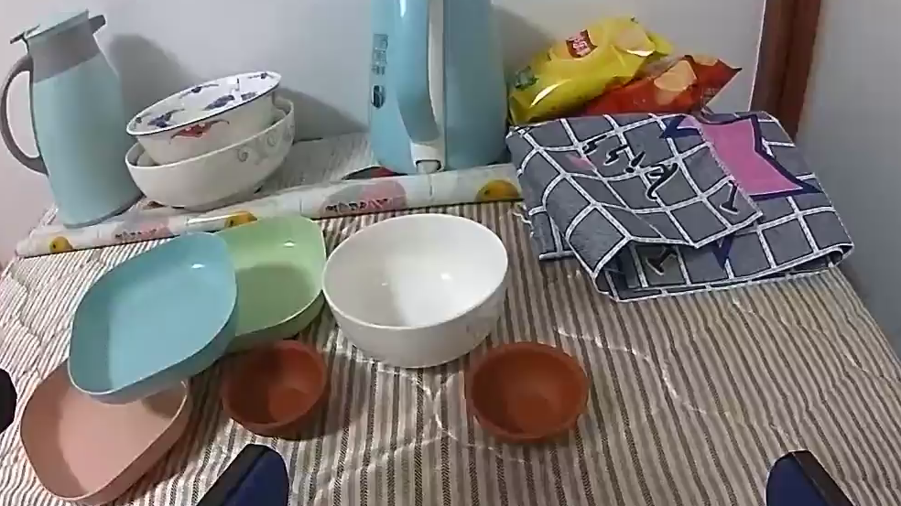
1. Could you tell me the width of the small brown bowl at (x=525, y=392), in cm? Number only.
7
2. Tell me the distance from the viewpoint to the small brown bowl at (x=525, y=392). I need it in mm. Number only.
347
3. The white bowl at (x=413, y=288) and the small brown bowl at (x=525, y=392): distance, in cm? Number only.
12
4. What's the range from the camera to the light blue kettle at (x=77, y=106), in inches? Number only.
17
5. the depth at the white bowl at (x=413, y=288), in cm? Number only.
40
